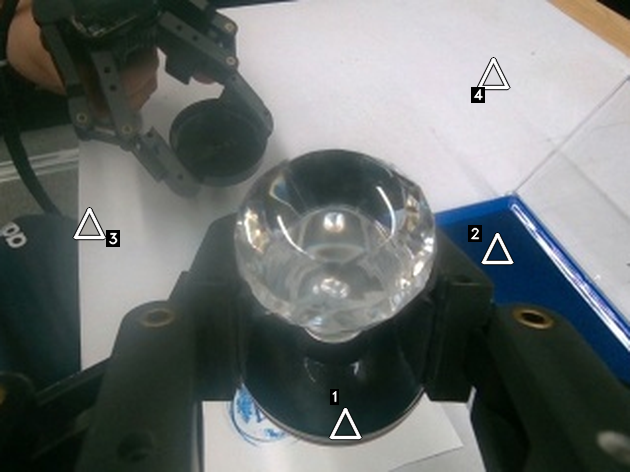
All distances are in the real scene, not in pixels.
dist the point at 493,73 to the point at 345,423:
0.385 meters.
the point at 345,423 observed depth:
0.084 meters.
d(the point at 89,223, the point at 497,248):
0.247 meters.
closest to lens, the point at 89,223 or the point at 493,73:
The point at 89,223.
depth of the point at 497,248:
0.252 meters.
